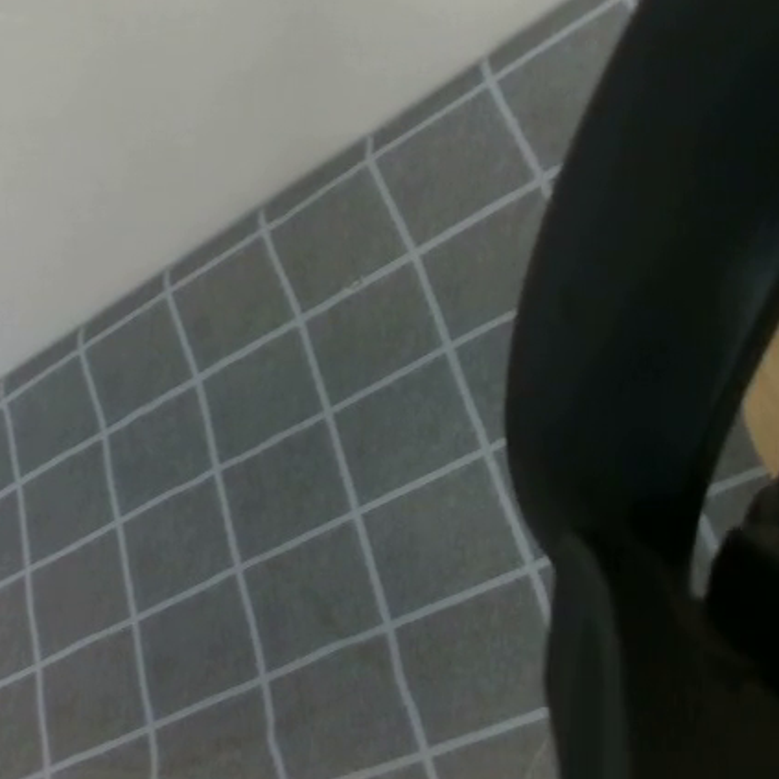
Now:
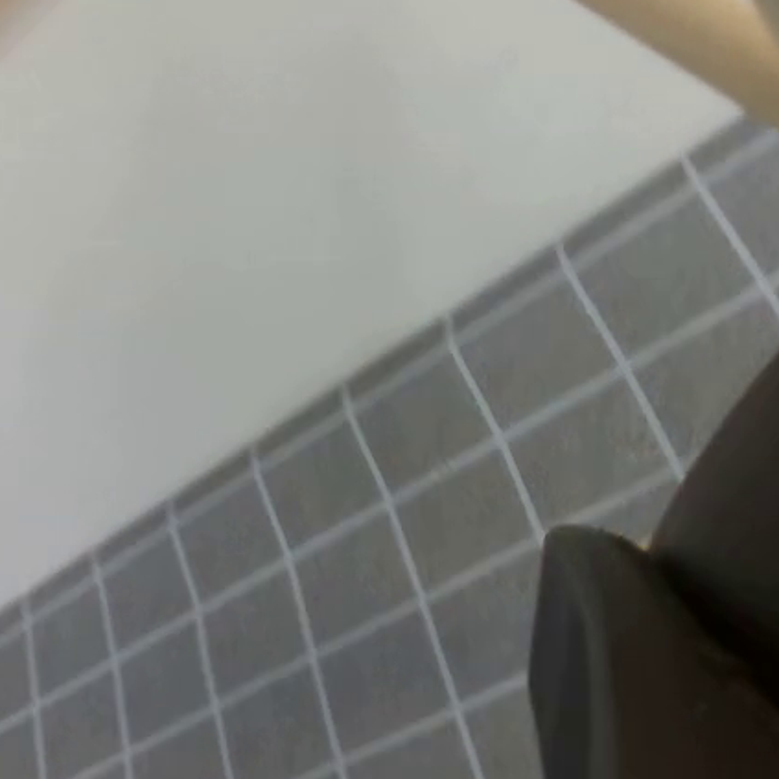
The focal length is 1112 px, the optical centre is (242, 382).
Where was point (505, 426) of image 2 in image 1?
[420, 242]
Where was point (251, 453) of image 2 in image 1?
[164, 276]
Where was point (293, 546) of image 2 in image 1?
[202, 366]
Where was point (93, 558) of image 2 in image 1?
[0, 386]
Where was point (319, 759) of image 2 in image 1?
[218, 568]
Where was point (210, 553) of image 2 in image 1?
[119, 375]
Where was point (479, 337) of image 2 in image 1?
[396, 150]
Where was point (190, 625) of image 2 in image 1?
[96, 446]
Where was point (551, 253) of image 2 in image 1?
[475, 71]
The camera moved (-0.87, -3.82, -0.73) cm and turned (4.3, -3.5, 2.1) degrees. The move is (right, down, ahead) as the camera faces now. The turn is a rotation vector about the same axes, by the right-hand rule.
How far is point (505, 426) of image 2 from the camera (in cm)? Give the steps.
Same point in image 1: (420, 242)
Lens distortion: small
Without the rotation = (420, 242) rotated by (-4.3, 3.5, -2.1) degrees = (485, 317)
Parallax in y = 317 - 426 = -109 px
Pixels from centre = 317 - 382 = -65 px
Depth = (focal length × move down - pixels from centre × move ahead) / parallax = (1112 × (-3.82) - (-65) × (-0.73)) / (-109) = (-4247.84 - 47.45) / (-109) = -4295.29 / (-109) = 39.4 cm
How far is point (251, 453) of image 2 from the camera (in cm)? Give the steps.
Same point in image 1: (164, 276)
Lens distortion: small
Without the rotation = (164, 276) rotated by (-4.3, 3.5, -2.1) degrees = (230, 362)
Parallax in y = 362 - 453 = -91 px
Pixels from centre = 362 - 382 = -20 px
Depth = (focal length × move down - pixels from centre × move ahead) / parallax = (1112 × (-3.82) - (-20) × (-0.73)) / (-91) = (-4247.84 - 14.6) / (-91) = -4262.44 / (-91) = 46.8 cm
